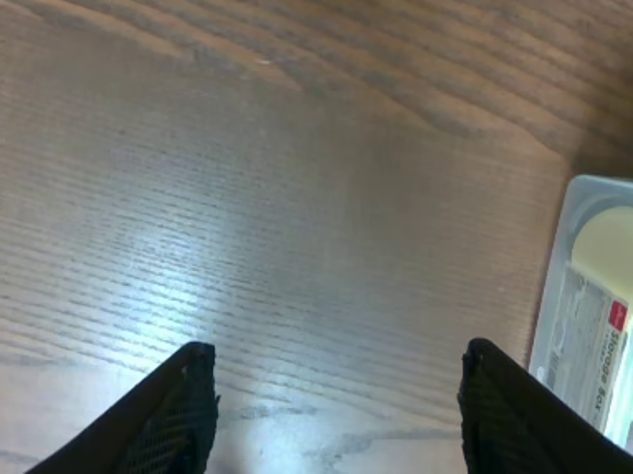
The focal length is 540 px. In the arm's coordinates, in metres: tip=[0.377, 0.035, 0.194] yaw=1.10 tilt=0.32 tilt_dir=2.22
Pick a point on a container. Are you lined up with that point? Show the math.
Container: pixel (599, 309)
Spot straight below the gripper: (271, 176)
Error right in the picture ≈ 0.154 m
Error up in the picture ≈ -0.055 m
Picture right, in the arm's axes = (cos(yaw), sin(yaw)) = (cos(1.10), sin(1.10)) = (0.454, 0.891)
Picture up, in the arm's axes = (-sin(yaw), cos(yaw)) = (-0.891, 0.454)
Move = error right · picture right + error up · picture up = 0.154 · (0.454, 0.891) + (-0.055) · (-0.891, 0.454) = (0.119, 0.112) m
Goal = tip + move = (0.377, 0.035) + (0.119, 0.112) = (0.496, 0.147) m
Length of the move = √(0.119² + 0.112²) = 0.163 m
Lined up (within 0.02 m)? 0.163 ≥ 0.02, so no
